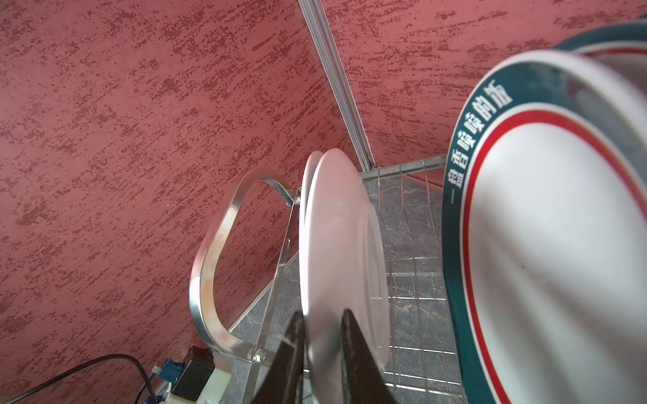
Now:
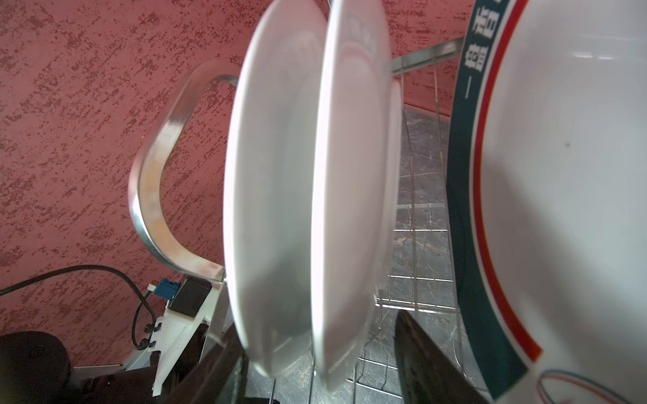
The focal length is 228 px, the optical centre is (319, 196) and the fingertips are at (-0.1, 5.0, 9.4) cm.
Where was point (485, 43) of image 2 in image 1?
[461, 171]
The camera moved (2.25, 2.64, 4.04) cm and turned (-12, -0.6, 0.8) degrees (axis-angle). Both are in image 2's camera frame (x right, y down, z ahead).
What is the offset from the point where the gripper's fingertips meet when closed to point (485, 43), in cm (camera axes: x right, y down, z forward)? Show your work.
Same point in image 1: (461, 171)
Lens distortion: small, but non-square pixels can throw off triangulation
Depth ≈ 13.7 cm
Right of the camera ≈ 10.0 cm
Down from the camera ≈ -8.6 cm
Offset = (right, down, depth) − fingertips = (10.0, -8.6, 13.7) − (-0.1, 5.0, 9.4) = (10.1, -13.6, 4.3) cm
If I closed now, would that point be between the fingertips? no
